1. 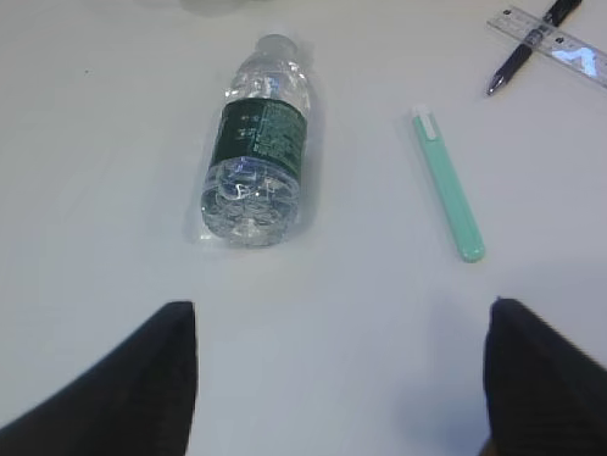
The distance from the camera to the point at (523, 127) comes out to 16 inches.
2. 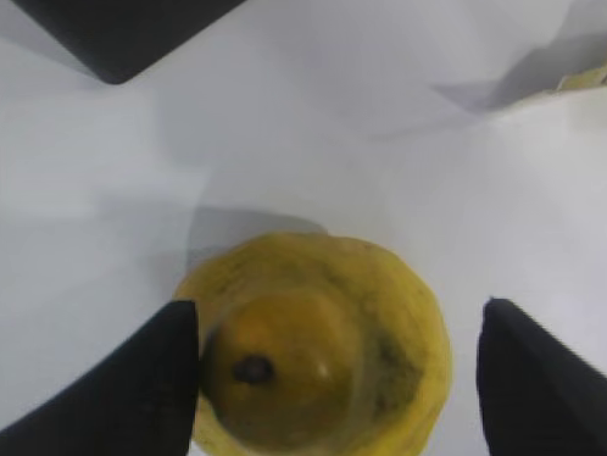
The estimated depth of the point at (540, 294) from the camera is 8 inches.
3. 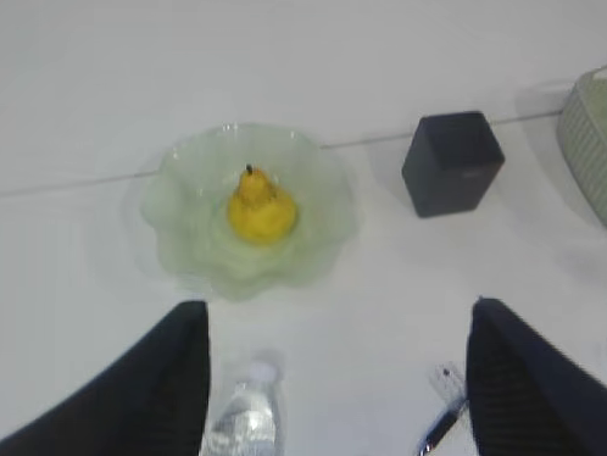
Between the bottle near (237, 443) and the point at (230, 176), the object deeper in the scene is the point at (230, 176).
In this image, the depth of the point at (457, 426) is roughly 23 inches.
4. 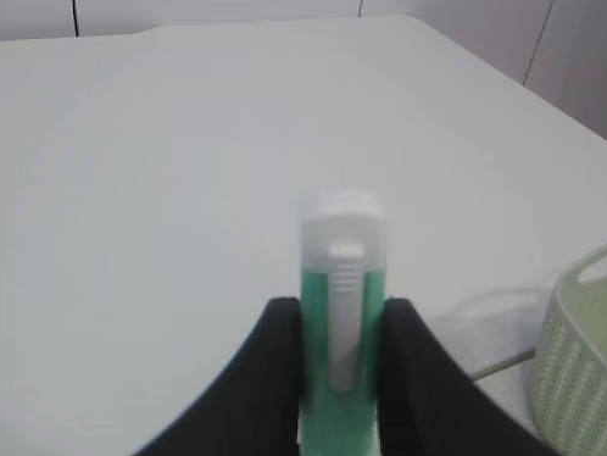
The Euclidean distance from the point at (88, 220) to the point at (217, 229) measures 4 inches.
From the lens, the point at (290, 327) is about 4 inches away.
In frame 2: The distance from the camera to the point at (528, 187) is 8 inches.
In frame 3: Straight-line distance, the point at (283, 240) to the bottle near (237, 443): 8 inches.
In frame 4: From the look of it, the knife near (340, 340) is 4 inches from the camera.
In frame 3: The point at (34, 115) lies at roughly 29 inches from the camera.
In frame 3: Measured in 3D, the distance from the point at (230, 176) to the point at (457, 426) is 14 inches.
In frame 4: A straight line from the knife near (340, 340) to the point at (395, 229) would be 15 inches long.
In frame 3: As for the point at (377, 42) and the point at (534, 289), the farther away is the point at (377, 42).
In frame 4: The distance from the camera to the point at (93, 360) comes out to 14 inches.
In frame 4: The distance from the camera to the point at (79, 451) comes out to 13 inches.
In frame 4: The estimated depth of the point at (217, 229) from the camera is 18 inches.
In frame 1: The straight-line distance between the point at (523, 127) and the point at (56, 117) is 14 inches.
